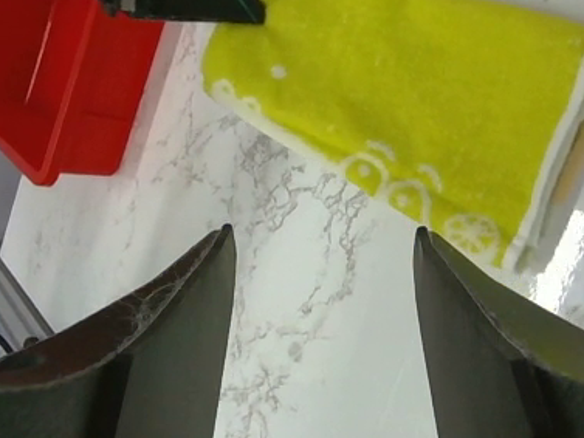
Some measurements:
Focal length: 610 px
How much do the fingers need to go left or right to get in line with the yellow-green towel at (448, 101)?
Should be 7 cm to the right.
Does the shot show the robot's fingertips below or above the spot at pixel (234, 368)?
The robot's fingertips appear above the spot at pixel (234, 368) in the shot.
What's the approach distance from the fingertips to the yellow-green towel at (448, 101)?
About 17 cm.
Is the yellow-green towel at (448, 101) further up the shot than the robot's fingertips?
Yes.
